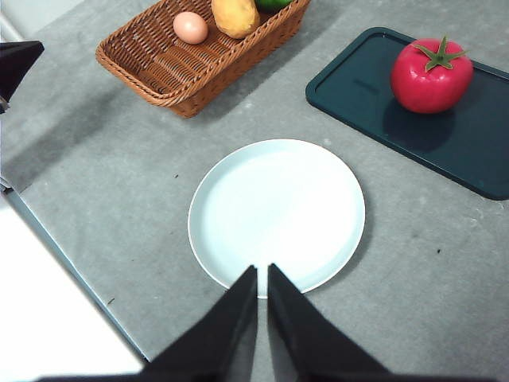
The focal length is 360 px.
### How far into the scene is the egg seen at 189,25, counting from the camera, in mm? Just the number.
521

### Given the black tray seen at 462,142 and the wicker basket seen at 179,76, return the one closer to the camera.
black tray

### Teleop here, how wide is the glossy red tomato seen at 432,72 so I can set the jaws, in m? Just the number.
0.077

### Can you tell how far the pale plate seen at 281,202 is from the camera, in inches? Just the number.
15.5

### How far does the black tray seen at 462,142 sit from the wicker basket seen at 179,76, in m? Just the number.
0.383

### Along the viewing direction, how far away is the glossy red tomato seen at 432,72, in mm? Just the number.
367

